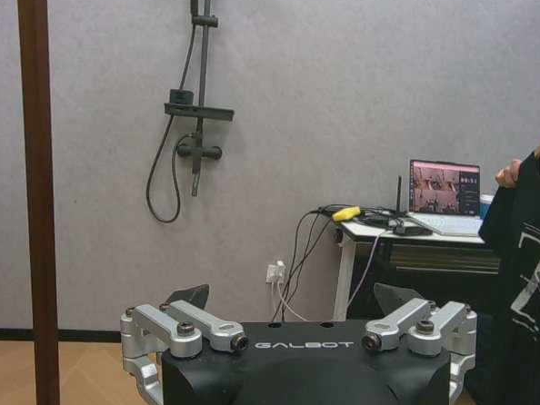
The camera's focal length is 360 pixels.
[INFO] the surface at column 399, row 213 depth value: 1508 millimetres
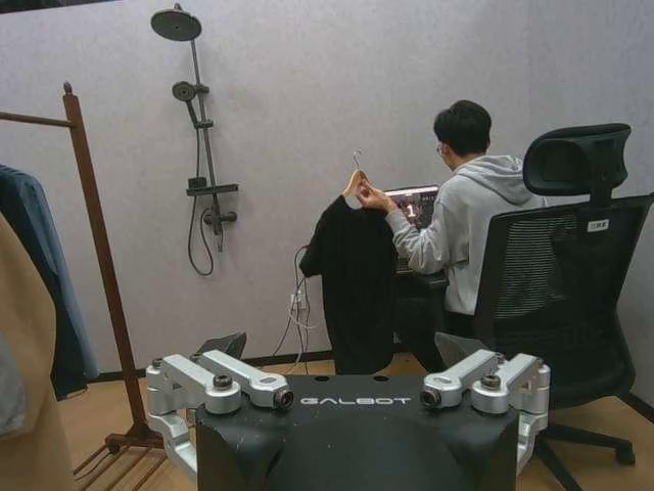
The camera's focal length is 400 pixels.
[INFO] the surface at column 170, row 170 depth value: 2336 millimetres
